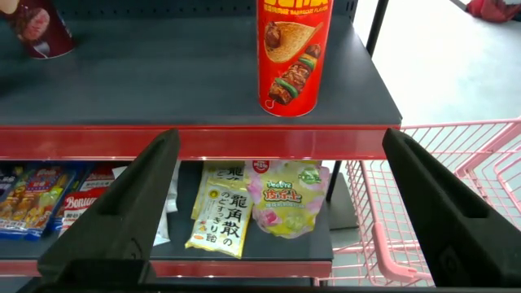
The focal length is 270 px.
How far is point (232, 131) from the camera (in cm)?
28.5
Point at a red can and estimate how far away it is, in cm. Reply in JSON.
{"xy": [294, 20], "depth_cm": 21.3}
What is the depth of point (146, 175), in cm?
9.2
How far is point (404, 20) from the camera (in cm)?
261.4
